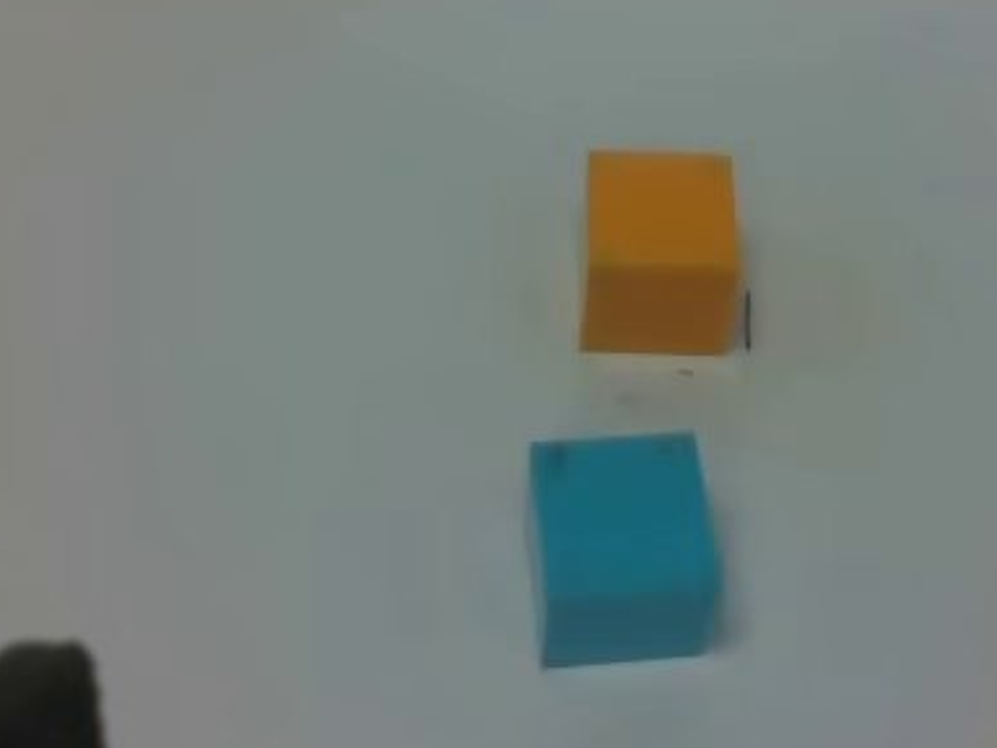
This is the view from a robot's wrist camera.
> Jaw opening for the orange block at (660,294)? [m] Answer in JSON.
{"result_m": 0.039}
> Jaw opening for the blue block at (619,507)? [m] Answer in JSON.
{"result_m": 0.041}
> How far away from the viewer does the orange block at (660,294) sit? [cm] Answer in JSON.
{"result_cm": 41.5}
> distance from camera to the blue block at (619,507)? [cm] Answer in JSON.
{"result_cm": 36.4}
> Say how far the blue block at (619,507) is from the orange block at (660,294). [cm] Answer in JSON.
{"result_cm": 7.3}
